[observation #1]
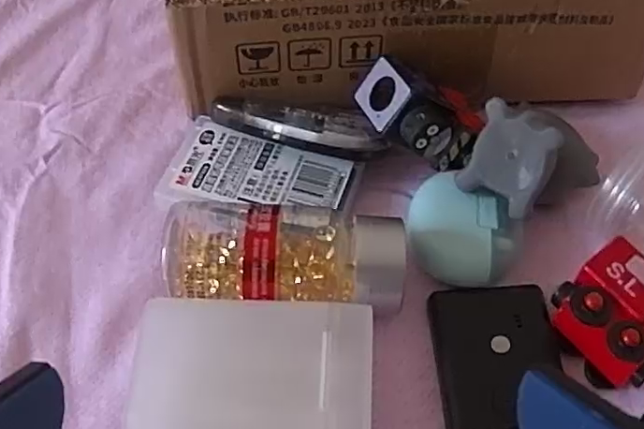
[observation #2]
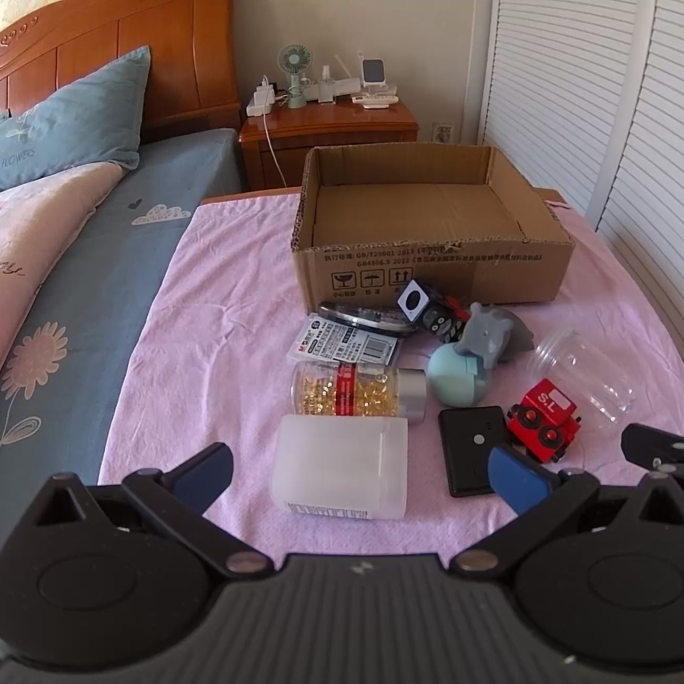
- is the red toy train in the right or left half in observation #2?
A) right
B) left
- A)
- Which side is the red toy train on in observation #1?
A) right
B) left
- A)
